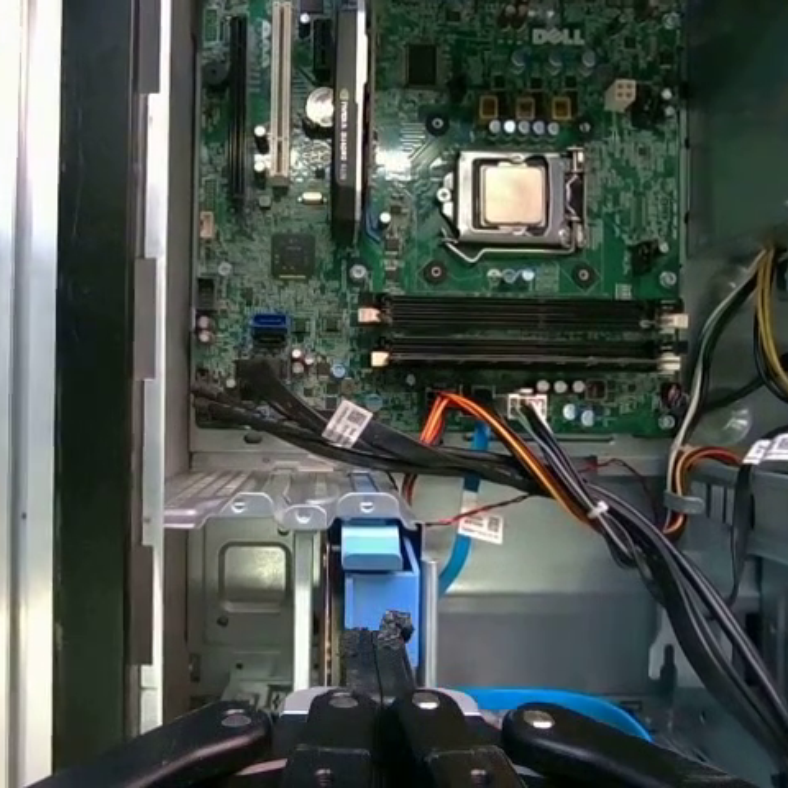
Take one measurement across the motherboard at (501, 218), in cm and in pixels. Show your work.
Actual span: about 24.5 cm
Opposite edges: (197, 218), (682, 218)
Span in the image = 682 - 197 = 485 px
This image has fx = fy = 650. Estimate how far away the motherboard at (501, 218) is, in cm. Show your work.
Distance = focal length * actual span / span in the image = 650 * 24.5 / 485 = 32.8 cm
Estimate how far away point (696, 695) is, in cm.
32.1
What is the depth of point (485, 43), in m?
0.327
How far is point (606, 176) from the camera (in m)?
0.328
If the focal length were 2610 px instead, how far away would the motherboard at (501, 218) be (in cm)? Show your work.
Distance = focal length * actual span / span in the image = 2610 * 24.5 / 485 = 131.8 cm
